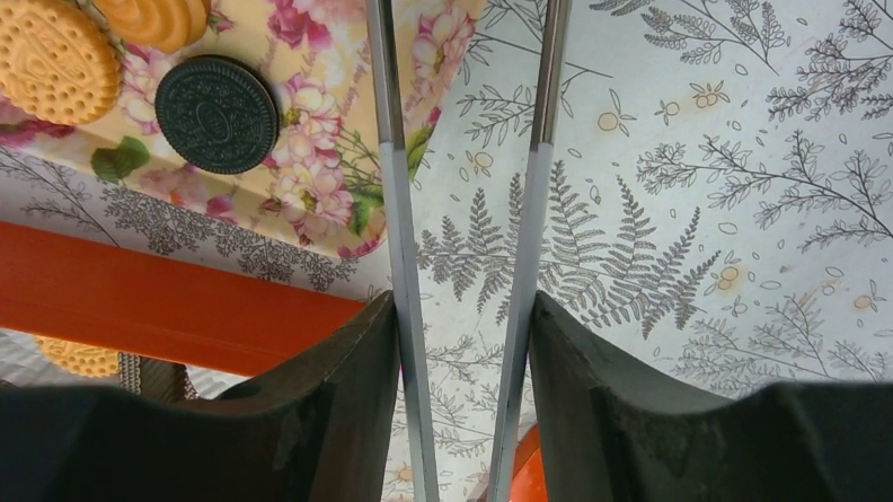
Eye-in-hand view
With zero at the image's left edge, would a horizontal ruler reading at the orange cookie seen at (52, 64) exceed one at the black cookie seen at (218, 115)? no
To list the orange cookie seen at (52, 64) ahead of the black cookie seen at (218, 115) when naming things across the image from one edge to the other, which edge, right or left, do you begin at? left
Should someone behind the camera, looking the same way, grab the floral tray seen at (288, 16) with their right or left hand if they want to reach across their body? right
